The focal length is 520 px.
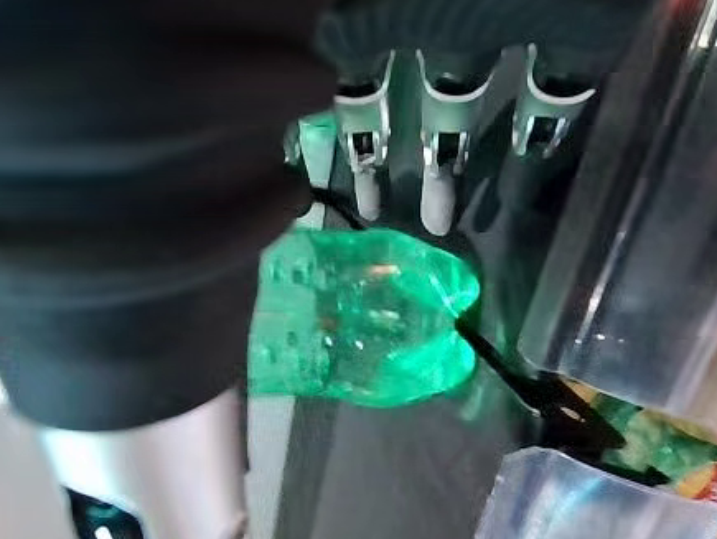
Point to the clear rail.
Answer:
(670, 160)

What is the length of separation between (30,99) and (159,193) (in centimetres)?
1.2

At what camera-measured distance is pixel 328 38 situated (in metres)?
0.065

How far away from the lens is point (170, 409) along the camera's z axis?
0.202 feet

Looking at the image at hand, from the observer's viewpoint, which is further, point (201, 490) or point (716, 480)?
point (716, 480)

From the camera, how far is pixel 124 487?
64 millimetres

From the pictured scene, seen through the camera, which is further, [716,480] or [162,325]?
[716,480]

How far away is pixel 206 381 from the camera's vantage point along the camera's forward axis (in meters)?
0.063

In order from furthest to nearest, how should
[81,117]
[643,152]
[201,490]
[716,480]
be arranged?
[716,480] → [643,152] → [201,490] → [81,117]

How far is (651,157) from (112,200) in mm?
105

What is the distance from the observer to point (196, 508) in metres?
0.069

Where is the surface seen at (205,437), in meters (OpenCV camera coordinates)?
(-0.020, 0.022, 0.066)

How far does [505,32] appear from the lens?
0.071 meters

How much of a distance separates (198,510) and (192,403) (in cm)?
1.8

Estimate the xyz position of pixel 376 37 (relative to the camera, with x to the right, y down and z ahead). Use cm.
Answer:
(0.2, -2.8, 6.9)

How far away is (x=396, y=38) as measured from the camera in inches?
2.74

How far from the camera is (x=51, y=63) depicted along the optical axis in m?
0.043
